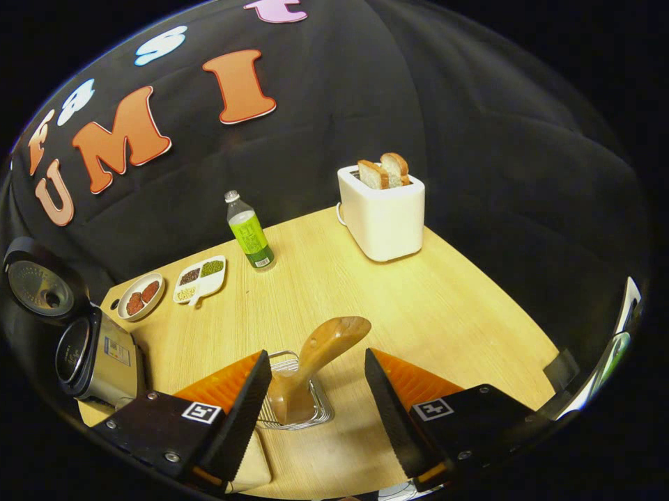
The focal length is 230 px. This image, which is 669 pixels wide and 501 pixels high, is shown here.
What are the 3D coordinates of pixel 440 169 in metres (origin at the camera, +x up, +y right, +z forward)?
(0.331, 0.389, 0.690)

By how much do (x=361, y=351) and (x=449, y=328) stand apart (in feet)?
0.453

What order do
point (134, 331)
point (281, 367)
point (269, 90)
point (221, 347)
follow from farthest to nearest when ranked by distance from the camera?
point (269, 90) → point (134, 331) → point (221, 347) → point (281, 367)

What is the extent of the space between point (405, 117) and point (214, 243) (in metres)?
0.820

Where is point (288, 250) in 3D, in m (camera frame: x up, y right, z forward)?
(0.001, -0.112, 0.542)

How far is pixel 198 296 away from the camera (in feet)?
1.424

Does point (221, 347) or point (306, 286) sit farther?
point (306, 286)

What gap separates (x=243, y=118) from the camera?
0.471 m

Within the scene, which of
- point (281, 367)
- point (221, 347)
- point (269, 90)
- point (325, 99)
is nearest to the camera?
point (281, 367)

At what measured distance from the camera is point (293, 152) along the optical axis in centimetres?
58.3

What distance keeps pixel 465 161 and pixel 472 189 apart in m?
0.110

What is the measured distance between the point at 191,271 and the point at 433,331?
605 millimetres

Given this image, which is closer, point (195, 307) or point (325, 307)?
point (325, 307)

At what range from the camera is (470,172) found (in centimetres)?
58.9

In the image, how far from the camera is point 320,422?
18.7 cm

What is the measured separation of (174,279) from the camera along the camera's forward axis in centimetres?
53.8

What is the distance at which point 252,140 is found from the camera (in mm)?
522

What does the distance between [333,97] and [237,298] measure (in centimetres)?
66.7

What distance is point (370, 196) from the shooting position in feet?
1.150

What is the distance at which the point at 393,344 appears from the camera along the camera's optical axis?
282 mm

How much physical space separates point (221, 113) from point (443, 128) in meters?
0.688

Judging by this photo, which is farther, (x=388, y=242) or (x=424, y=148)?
(x=424, y=148)

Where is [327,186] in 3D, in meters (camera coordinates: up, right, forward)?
(0.233, -0.021, 0.683)
